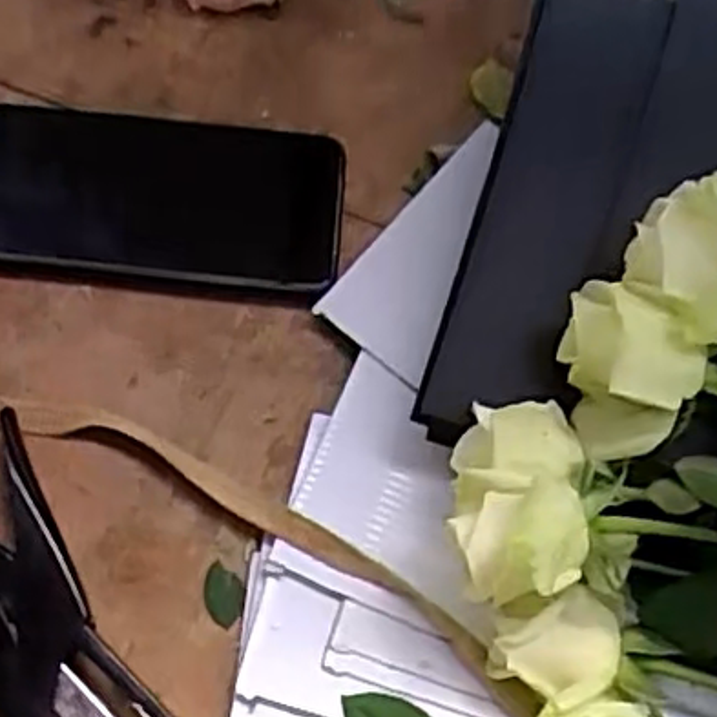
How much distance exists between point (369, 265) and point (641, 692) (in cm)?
23.9

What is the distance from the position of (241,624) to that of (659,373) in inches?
7.22

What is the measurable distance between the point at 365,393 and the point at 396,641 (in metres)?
0.10

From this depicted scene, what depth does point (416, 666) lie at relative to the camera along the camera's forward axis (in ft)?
1.34

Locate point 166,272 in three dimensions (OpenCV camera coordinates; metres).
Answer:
(-0.083, -0.036, 0.462)

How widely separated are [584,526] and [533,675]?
0.211ft

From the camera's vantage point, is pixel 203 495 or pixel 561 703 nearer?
pixel 561 703

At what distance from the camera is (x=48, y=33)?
51.8 centimetres

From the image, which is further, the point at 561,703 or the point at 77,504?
the point at 77,504

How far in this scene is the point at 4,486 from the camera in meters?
0.42

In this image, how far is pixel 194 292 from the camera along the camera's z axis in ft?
1.52

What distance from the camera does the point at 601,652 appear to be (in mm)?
383

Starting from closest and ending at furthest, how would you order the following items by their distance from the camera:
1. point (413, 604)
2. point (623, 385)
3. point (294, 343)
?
point (623, 385)
point (413, 604)
point (294, 343)

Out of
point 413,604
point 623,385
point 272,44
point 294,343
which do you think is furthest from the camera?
point 272,44

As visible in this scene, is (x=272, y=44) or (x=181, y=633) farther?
(x=272, y=44)

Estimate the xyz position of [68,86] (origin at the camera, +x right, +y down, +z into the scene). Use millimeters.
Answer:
(-136, -125, 507)

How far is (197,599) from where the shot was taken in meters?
0.42

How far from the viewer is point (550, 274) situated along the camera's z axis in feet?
1.58

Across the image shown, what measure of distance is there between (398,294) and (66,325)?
7.14 inches

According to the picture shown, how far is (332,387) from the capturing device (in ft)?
1.51

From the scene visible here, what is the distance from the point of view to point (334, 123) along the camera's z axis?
0.51m

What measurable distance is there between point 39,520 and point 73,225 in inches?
5.08

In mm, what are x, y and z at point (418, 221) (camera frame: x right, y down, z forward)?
(27, -62, 517)
